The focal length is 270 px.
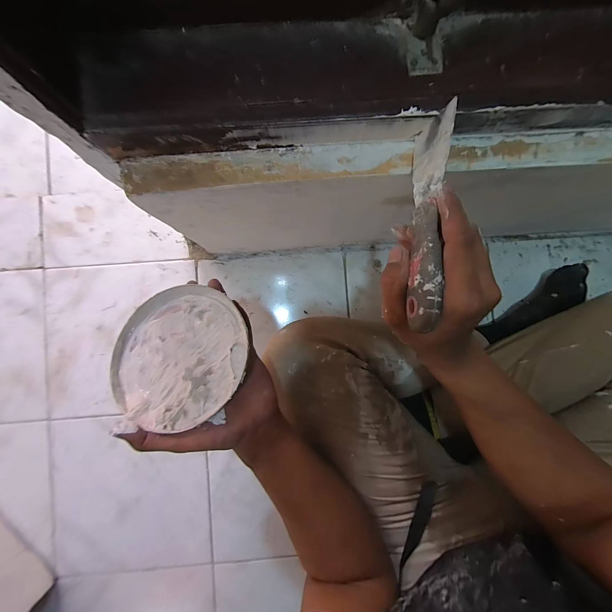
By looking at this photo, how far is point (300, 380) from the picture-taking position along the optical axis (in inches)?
13.77

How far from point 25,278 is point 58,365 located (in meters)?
0.20

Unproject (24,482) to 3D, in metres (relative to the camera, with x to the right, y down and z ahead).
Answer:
(-0.594, 0.373, 0.562)

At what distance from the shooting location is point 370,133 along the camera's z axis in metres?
0.26

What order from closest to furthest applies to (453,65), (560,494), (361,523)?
(453,65) < (560,494) < (361,523)

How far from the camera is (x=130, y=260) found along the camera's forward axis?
554mm

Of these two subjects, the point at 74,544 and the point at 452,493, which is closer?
the point at 452,493

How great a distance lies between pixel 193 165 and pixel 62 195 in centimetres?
50.5

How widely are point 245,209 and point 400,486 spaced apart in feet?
1.36

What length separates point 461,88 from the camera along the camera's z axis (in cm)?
23.2

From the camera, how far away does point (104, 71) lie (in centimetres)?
22.8

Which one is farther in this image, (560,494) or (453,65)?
(560,494)

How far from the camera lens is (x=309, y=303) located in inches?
21.69

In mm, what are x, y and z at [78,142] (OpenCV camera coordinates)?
(-210, -151, 245)

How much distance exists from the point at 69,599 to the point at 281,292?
758 mm

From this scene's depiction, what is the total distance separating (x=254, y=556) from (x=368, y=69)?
81.3cm

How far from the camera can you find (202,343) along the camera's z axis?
29.2 centimetres

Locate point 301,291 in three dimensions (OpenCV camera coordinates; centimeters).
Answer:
(-1.0, -3.0, 55.5)

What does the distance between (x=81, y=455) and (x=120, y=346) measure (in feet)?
1.40

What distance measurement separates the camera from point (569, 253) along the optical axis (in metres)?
0.58

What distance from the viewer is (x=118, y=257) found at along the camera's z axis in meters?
0.55

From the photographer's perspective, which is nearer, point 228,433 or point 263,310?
point 228,433

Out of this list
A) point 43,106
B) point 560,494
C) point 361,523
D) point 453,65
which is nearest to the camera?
point 43,106
